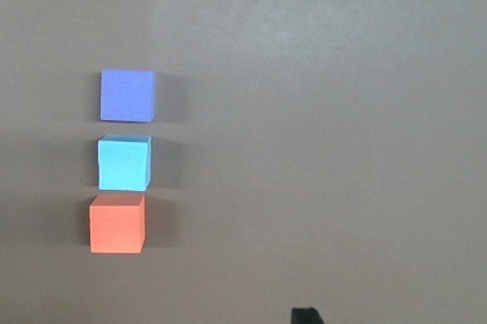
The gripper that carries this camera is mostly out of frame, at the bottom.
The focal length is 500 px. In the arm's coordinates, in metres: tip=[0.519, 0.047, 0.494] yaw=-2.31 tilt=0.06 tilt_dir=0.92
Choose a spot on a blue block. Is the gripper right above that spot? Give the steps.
Blue block: pixel (124, 156)
Where the gripper would land: (188, 135)
Gap right in the picture ≈ -0.076 m
Gap up in the picture ≈ -0.018 m
Picture right, in the arm's axes = (cos(yaw), sin(yaw)) = (cos(-2.31), sin(-2.31)) = (-0.674, -0.739)
Picture up, in the arm's axes = (-sin(yaw), cos(yaw)) = (0.739, -0.674)
Move = gap right × picture right + gap up × picture up = -0.076 × (-0.674, -0.739) + (-0.018) × (0.739, -0.674) = (0.038, 0.068) m
Target = tip + move = (0.519, 0.047) + (0.038, 0.068) = (0.557, 0.115) m
Length of the move = √(0.038² + 0.068²) = 0.078 m
Lined up (within 0.02 m)? 0.078 ≥ 0.02, so no
